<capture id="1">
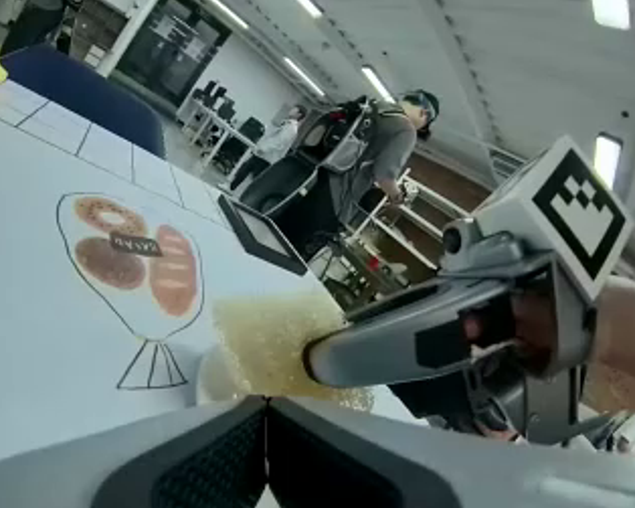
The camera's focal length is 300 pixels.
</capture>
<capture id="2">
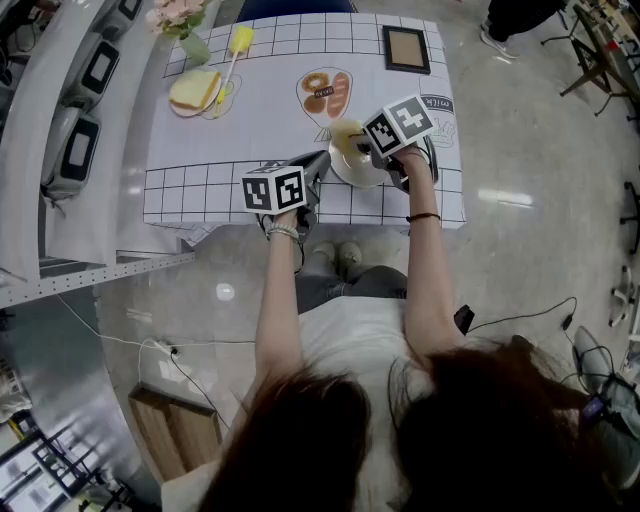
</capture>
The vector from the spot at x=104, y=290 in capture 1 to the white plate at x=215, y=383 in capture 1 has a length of 0.09 m.
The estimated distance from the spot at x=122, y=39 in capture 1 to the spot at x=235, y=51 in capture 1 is 1.65 m.
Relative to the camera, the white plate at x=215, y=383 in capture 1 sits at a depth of 0.15 m.
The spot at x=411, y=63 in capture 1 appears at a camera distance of 3.41 m.
